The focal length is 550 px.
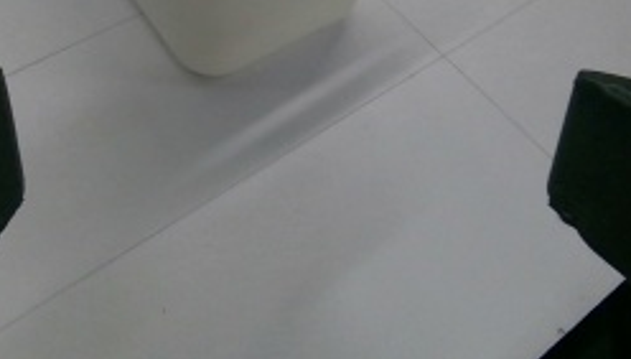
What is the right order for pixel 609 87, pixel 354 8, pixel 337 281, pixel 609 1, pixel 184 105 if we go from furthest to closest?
1. pixel 609 1
2. pixel 354 8
3. pixel 184 105
4. pixel 337 281
5. pixel 609 87

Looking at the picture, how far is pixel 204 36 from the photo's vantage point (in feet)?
0.634

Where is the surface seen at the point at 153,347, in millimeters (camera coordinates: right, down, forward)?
(-52, 53, 175)

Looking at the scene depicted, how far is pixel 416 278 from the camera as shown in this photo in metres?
0.200

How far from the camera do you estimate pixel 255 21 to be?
0.196m

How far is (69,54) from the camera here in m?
0.218

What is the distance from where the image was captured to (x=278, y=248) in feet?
0.644

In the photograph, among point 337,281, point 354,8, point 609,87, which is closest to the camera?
point 609,87

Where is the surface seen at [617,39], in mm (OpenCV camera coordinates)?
(137, -65, 266)

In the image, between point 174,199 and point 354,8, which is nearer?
point 174,199

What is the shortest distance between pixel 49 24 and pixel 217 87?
0.264 ft

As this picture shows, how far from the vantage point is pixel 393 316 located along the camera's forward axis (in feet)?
0.631

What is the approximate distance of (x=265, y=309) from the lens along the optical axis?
0.186 m

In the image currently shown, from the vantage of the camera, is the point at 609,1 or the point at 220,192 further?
the point at 609,1

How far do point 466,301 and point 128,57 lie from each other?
0.161m

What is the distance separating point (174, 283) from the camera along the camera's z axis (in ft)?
0.605

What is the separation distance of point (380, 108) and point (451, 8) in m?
0.069

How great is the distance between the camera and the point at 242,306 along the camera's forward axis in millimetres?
185

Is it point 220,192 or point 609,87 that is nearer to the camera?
point 609,87

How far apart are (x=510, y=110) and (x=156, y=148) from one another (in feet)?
0.478

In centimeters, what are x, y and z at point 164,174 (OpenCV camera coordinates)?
(-5.7, -0.2, 20.1)

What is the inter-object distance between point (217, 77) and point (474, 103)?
0.107 meters

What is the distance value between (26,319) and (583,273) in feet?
0.629
